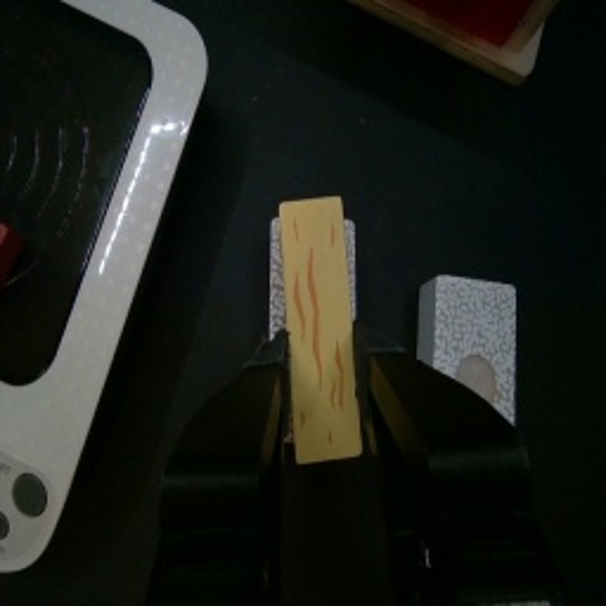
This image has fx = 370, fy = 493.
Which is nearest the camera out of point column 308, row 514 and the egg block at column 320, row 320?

The egg block at column 320, row 320

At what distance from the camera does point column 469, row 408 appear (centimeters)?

8.4 centimeters

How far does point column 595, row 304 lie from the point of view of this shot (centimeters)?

17.1 centimeters

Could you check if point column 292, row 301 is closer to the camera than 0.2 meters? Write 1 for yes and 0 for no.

1

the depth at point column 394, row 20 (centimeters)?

18.4 centimeters

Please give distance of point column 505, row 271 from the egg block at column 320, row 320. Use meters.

0.097 meters

